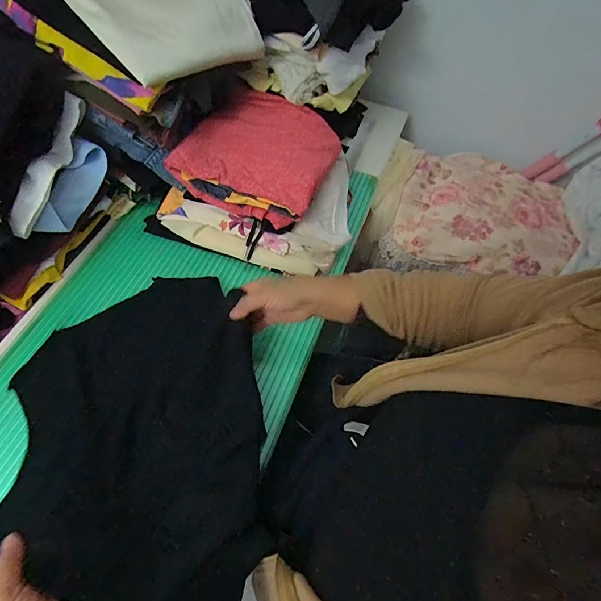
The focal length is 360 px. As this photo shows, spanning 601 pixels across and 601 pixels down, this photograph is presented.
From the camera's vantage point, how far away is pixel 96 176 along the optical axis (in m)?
0.540

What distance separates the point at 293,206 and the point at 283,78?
246mm

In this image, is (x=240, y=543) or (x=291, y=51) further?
(x=291, y=51)

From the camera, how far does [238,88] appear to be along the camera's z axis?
2.041 feet

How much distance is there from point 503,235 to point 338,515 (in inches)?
22.05

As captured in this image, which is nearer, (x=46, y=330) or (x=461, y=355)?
(x=461, y=355)

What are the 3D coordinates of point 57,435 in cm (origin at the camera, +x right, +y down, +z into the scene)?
(-31.4, 17.3, 45.0)

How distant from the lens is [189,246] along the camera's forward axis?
615 mm

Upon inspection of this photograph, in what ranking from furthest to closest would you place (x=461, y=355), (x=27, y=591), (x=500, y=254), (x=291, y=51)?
(x=500, y=254)
(x=291, y=51)
(x=27, y=591)
(x=461, y=355)

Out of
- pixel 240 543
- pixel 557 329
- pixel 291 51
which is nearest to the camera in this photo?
pixel 557 329

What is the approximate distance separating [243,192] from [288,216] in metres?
0.081

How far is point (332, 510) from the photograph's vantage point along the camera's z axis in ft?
1.337

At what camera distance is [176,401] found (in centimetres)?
49.6

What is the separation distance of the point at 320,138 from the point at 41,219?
45.3cm

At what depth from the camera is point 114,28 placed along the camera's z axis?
1.371 feet

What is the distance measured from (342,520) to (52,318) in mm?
504

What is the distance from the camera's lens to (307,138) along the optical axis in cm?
60.8

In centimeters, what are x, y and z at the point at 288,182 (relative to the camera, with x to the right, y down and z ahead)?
(-2.1, -18.8, 56.9)

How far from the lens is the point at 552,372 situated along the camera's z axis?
0.219 metres

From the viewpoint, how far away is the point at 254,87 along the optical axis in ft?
2.071

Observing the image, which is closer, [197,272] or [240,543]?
[240,543]

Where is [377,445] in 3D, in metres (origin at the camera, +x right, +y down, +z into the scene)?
(0.083, 0.161, 0.424)

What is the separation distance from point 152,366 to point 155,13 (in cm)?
48.0
